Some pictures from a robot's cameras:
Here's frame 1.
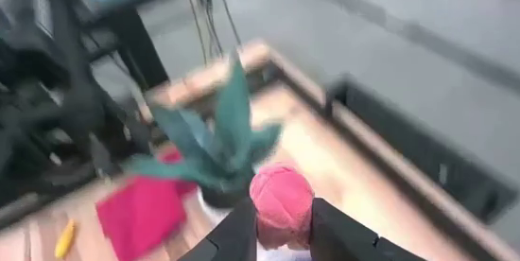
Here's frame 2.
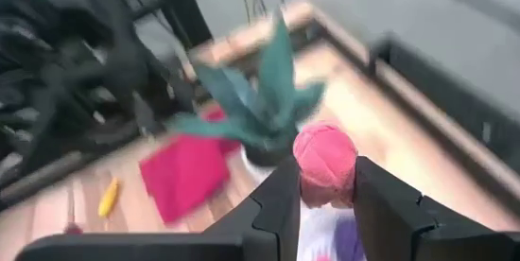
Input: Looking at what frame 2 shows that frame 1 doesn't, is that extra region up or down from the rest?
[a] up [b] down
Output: b
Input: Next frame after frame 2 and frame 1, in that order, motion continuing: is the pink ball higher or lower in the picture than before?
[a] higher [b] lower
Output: b
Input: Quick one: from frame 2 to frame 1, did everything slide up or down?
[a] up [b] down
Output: b
